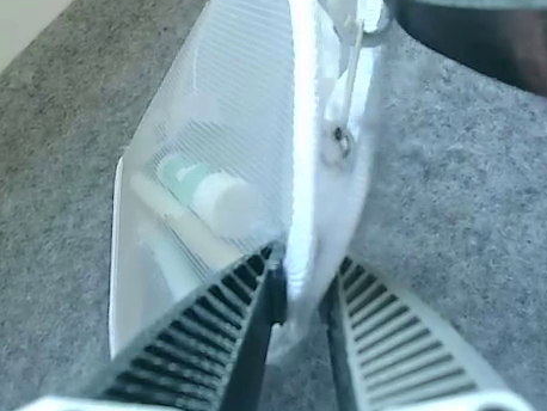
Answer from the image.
(1) Depth of the spot at pixel (28,261) from the viewer?
(1) 318 mm
(2) 178 mm
Solution: (1) 318 mm
(2) How far away from the viewer does the spot at pixel (350,380) sit?
(1) 46 mm
(2) 189 mm
(3) 94 mm
(4) 23 mm
Solution: (3) 94 mm
(3) How far into the scene is the spot at pixel (196,333), counting from the camera?
(1) 105 mm
(2) 64 mm
Solution: (1) 105 mm
(4) How far is the spot at pixel (158,4) from where the picture was taken?
(1) 381 mm
(2) 558 mm
(3) 260 mm
Solution: (1) 381 mm
